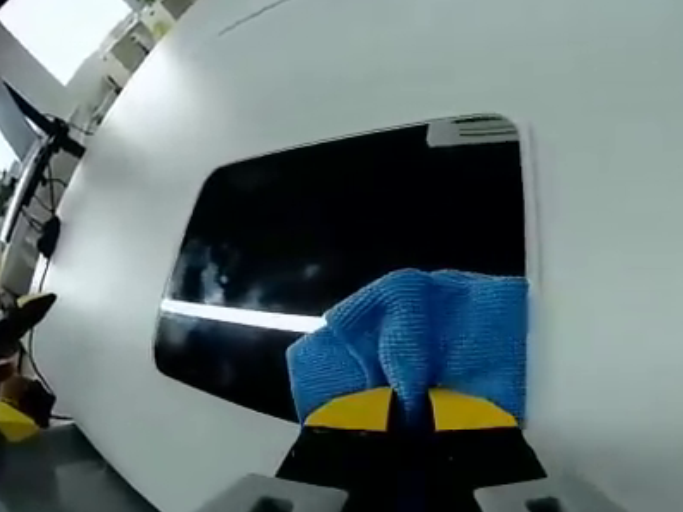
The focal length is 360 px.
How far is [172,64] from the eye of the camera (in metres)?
0.560

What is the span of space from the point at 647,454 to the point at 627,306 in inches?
2.41

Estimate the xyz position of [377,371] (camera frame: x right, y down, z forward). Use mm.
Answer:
(11, 39, 118)

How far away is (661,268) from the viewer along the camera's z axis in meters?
0.103

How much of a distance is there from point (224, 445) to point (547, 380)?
16.5cm

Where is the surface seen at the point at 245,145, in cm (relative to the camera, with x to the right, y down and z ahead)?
(-7.9, -8.7, 27.5)

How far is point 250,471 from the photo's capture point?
0.161 meters

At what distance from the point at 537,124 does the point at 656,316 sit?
0.111 m

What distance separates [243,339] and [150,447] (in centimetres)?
12.4

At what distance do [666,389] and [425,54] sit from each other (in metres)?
0.243

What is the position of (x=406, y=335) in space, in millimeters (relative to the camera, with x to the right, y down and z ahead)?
(20, 26, 112)

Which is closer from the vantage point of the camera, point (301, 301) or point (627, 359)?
point (627, 359)

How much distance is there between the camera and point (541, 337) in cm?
12.0

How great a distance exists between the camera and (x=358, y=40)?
26.7 cm

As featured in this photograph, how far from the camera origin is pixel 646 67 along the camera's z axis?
131 mm

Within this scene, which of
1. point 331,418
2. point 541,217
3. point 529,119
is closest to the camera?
point 331,418

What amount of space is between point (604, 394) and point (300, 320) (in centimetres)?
13.8

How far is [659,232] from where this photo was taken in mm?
108

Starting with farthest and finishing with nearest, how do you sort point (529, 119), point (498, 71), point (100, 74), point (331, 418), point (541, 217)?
point (100, 74), point (498, 71), point (529, 119), point (541, 217), point (331, 418)

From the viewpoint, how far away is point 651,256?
4.21 inches

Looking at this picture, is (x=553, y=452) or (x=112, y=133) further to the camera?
(x=112, y=133)

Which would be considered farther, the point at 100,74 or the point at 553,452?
the point at 100,74

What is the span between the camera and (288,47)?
326 mm
